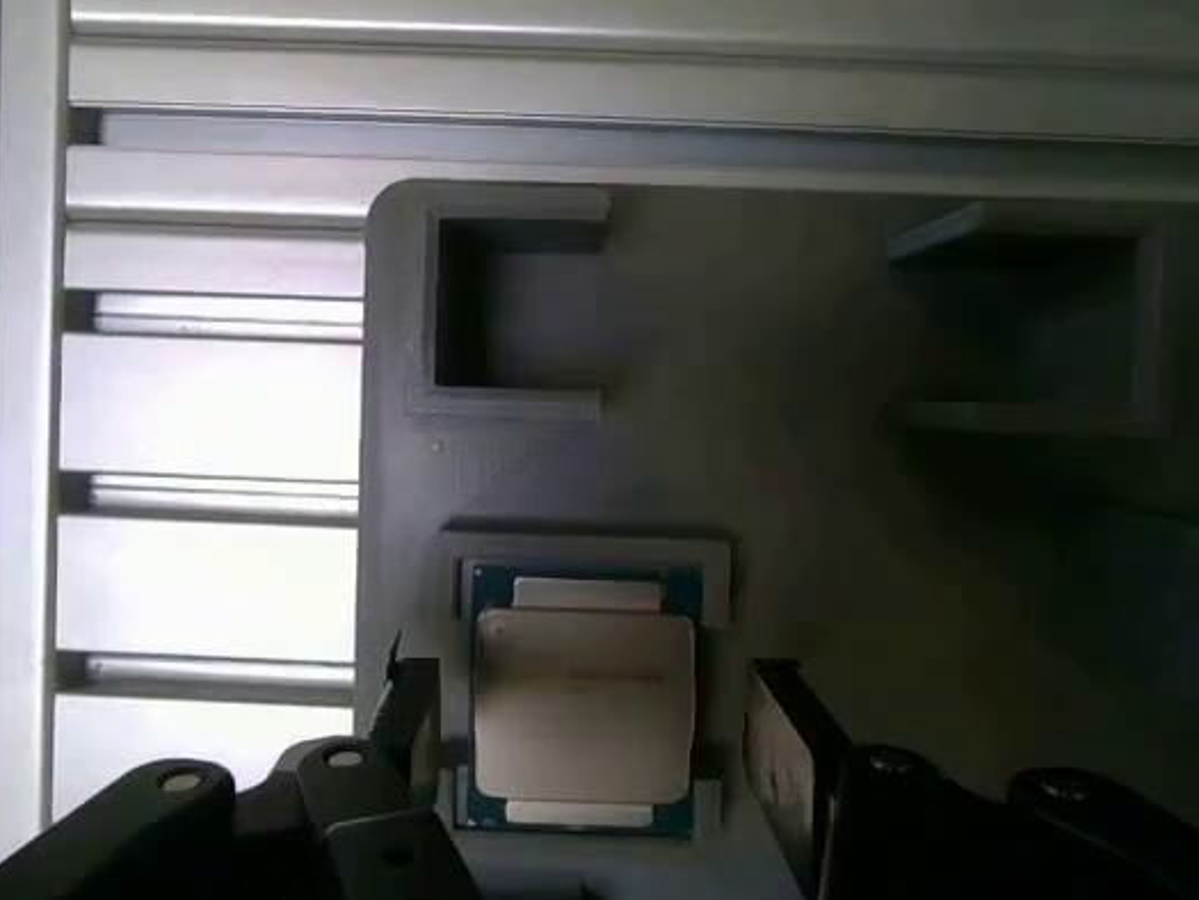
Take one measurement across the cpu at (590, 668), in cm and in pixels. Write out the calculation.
Actual span ≈ 5.3 cm
Endpoints: (584, 831), (594, 566)
Apparent span = √((594 - 584)² + (831 - 566)²) = 265 px
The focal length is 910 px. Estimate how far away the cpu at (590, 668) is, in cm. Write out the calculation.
Distance from the camera = focal length · actual span / apparent span = 910 · 5.3 / 265 = 18.2 cm
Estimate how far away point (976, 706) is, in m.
0.19
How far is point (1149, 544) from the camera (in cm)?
15.6
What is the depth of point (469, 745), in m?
0.18
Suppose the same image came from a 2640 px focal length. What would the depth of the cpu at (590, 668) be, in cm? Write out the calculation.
Distance from the camera = focal length · actual span / apparent span = 2640 · 5.3 / 265 = 52.8 cm
